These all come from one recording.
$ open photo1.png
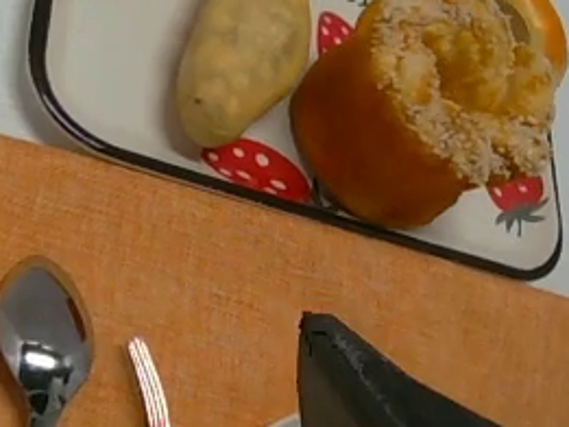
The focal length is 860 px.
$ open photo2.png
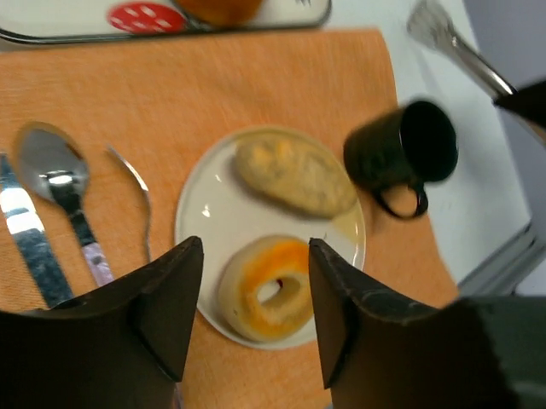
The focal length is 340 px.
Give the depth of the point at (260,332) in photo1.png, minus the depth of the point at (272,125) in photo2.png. 7.4 cm
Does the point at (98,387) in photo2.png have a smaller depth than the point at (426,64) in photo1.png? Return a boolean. true
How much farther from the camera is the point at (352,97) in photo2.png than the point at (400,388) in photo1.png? 28.6 cm
